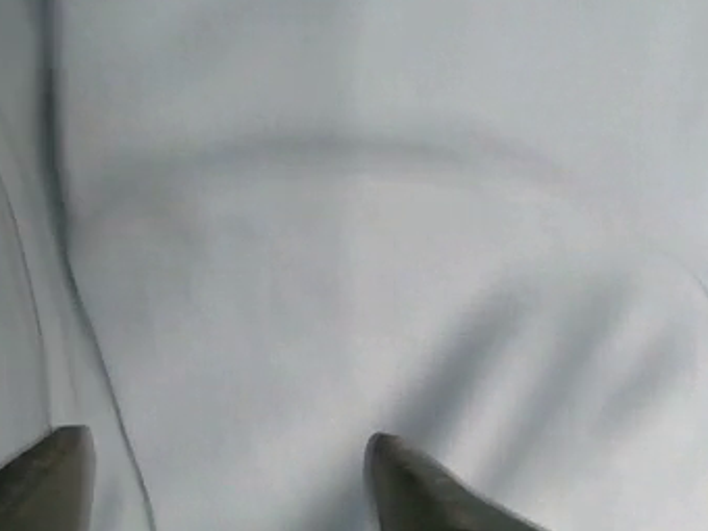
I'd like the distance from the camera to the surface at column 51, row 61. No need to be exact. Write numbers in words.
One hundred sixty-seven millimetres

Taking depth into account, what's the distance between the surface at column 51, row 61 and the surface at column 432, row 36? No need to be exact. Write numbers in words.
Ninety-seven millimetres

Which one's further back, the surface at column 432, row 36 or the surface at column 132, row 53?
The surface at column 432, row 36

So how far away from us is the surface at column 681, row 407 in this picture? No need to be exact. Write numbers in words.
Three hundred thirty millimetres

